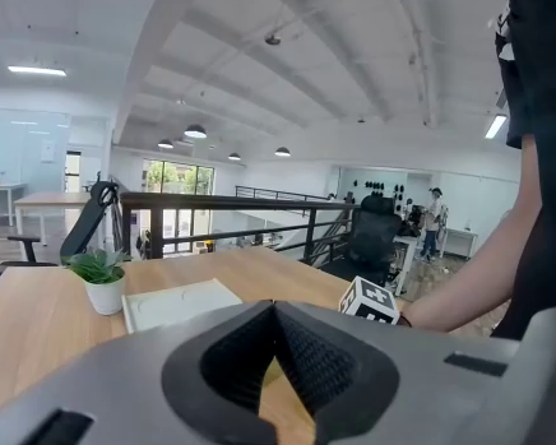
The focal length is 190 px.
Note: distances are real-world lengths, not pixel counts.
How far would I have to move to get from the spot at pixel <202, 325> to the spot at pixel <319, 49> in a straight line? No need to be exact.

About 413 centimetres apart.

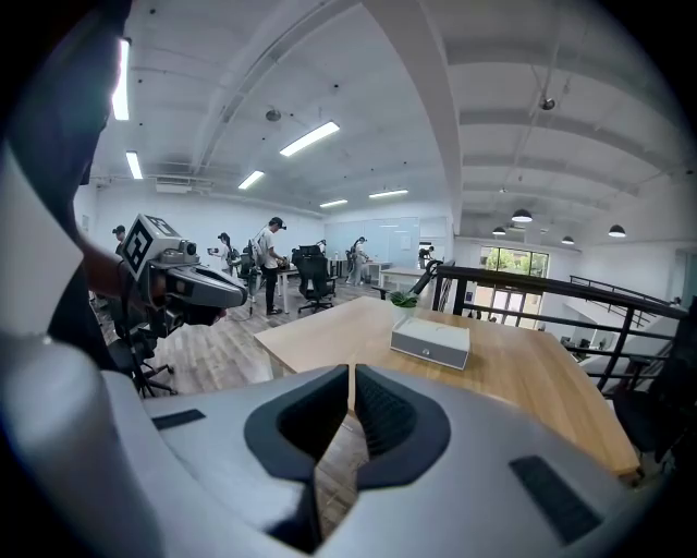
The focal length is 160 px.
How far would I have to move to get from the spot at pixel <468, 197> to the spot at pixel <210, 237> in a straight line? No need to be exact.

About 834 centimetres apart.

